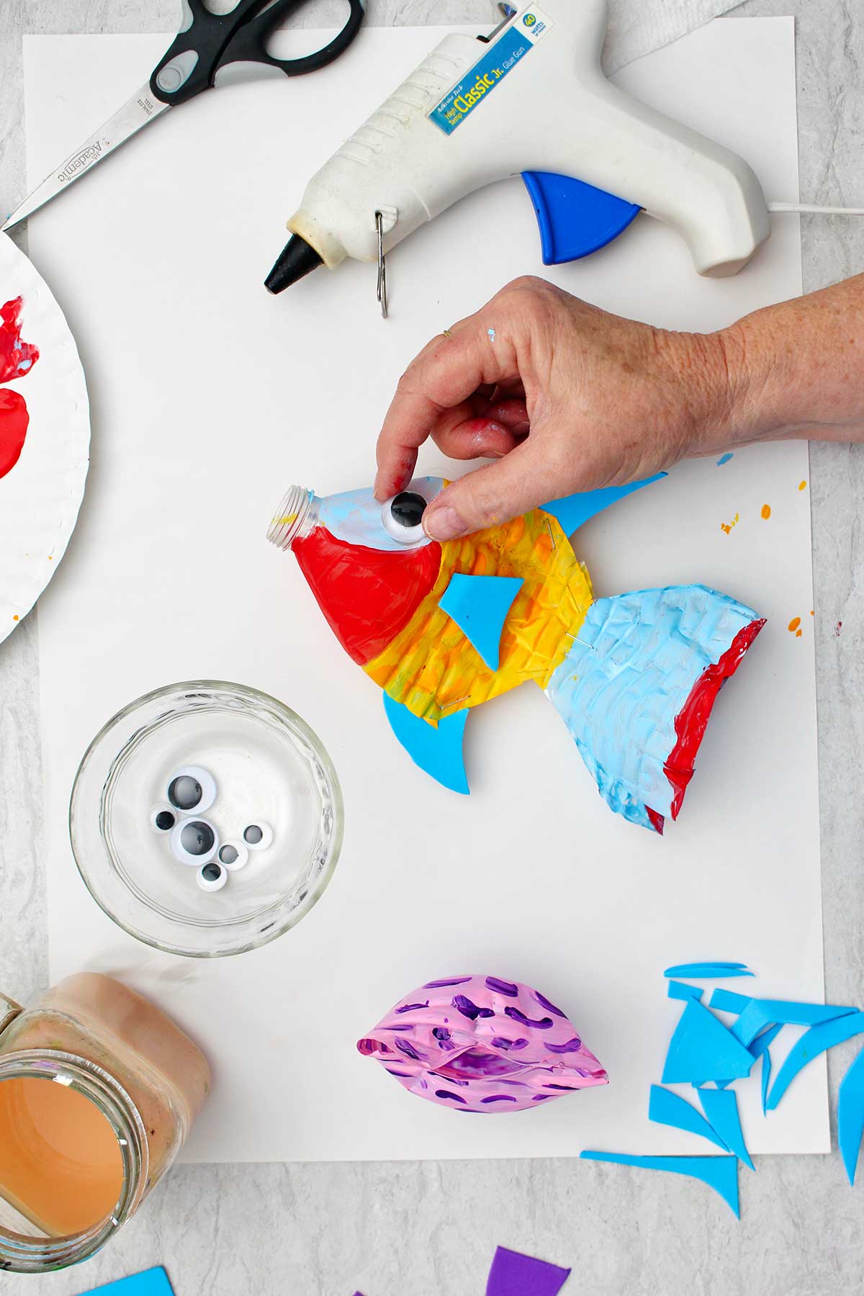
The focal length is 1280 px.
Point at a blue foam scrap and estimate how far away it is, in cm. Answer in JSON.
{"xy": [685, 1166], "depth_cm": 51.4}
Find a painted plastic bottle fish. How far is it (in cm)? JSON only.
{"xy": [517, 634], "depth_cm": 50.1}
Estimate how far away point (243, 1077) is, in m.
0.511
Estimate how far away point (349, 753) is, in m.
0.513
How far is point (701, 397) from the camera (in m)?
0.469
